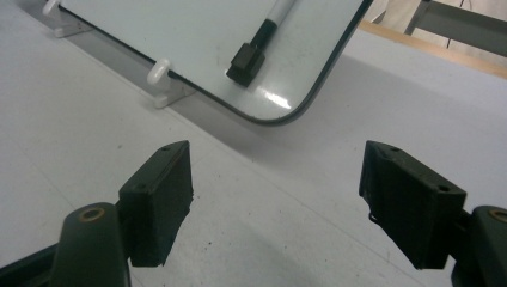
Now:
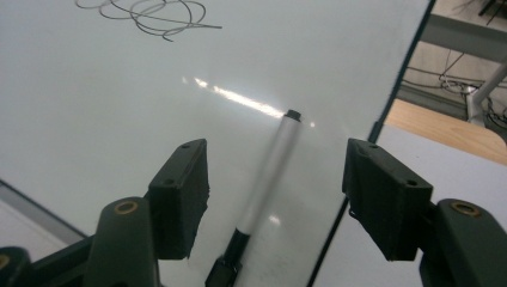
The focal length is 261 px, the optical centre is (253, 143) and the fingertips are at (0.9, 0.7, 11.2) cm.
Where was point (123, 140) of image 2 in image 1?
out of view
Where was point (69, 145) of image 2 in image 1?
out of view
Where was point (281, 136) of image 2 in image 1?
out of view
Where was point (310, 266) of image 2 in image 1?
[326, 56]
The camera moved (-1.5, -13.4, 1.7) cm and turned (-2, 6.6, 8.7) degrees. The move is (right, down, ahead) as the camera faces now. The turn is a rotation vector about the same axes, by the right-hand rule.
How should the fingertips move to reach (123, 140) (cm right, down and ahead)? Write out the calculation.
Match in image 1: out of view, so can't triangulate
Depth ≈ 18.4 cm
Right of the camera = (x - centre x) * depth / focal length = (123 - 253) * 18.4 / 261 = -9.2 cm
Down from the camera = (y - centre y) * depth / focal length = (140 - 143) * 18.4 / 261 = -0.2 cm
Offset = (right, down, depth) - fingertips = (-9.2, -0.2, 18.4) - (0.9, 0.7, 11.2) = (-10.1, -0.9, 7.2) cm
If I closed now, would that point be between the fingertips? no
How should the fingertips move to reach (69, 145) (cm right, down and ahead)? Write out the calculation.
Match in image 1: out of view, so can't triangulate
Depth ≈ 19.5 cm
Right of the camera = (x - centre x) * depth / focal length = (69 - 253) * 19.5 / 261 = -13.7 cm
Down from the camera = (y - centre y) * depth / focal length = (145 - 143) * 19.5 / 261 = 0.1 cm
Offset = (right, down, depth) - fingertips = (-13.7, 0.1, 19.5) - (0.9, 0.7, 11.2) = (-14.6, -0.6, 8.3) cm
If I closed now, would that point be between the fingertips? no
